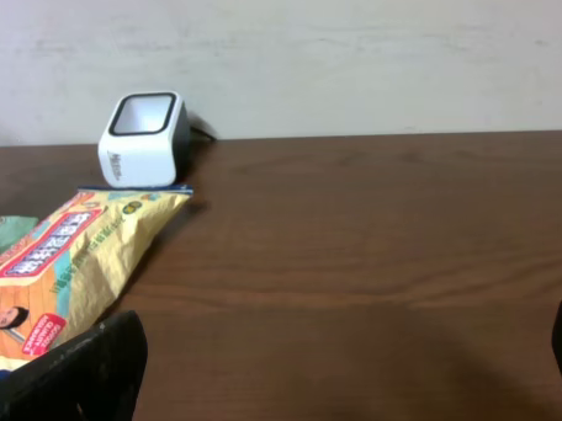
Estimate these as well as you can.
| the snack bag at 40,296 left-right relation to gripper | left |
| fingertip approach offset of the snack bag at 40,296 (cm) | 15.3 |
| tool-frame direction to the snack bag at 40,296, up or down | down |
